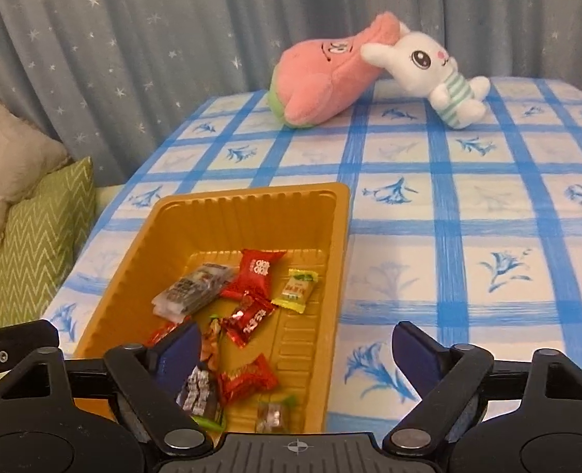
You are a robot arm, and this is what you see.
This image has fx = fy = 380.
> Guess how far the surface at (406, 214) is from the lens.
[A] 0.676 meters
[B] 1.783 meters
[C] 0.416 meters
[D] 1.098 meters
C
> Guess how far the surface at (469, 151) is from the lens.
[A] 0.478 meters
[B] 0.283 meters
A
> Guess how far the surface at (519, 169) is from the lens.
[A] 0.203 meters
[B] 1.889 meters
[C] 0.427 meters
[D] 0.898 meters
C
